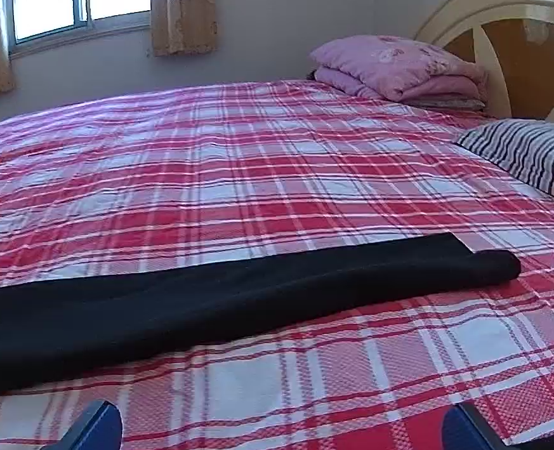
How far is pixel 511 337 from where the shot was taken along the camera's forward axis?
23.3 centimetres

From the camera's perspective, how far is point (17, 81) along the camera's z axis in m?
1.962

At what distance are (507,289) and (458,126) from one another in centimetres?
72.2

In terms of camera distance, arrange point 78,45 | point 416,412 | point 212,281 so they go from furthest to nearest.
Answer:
point 78,45 > point 212,281 > point 416,412

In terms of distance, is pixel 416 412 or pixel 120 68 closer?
pixel 416 412

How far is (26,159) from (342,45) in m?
1.114

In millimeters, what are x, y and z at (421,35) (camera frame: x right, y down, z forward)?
(630, -873, 1519)

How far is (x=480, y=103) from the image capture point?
3.709 feet

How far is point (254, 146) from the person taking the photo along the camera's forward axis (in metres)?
0.693

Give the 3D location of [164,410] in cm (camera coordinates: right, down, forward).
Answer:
(-6.9, 11.0, 20.9)

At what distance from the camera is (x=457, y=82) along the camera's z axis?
1.074m

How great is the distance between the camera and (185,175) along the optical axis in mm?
577

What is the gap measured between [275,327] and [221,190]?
0.957ft

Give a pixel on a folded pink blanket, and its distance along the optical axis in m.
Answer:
(396, 65), 1.063 m

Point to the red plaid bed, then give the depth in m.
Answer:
[276,183], 0.541 m

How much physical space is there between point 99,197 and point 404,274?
0.420 metres

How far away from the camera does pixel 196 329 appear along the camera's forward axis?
25.8cm

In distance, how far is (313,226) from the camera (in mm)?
433

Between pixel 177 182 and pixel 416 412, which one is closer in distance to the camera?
pixel 416 412
